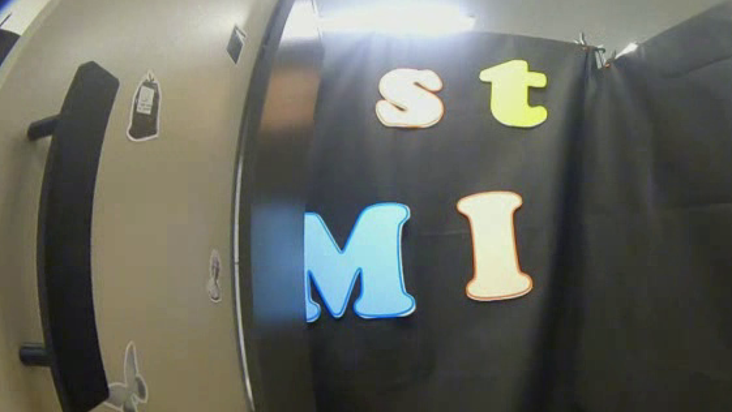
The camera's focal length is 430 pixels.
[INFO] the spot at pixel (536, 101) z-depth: 108.9 cm
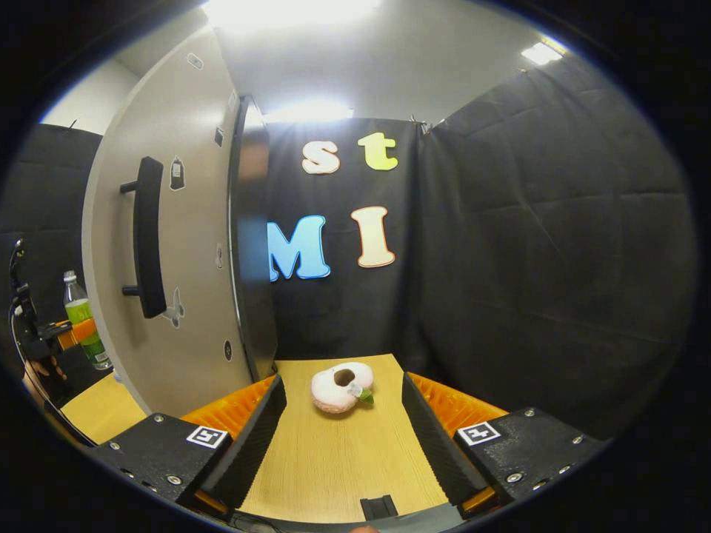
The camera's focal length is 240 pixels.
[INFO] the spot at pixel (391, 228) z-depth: 102.8 cm
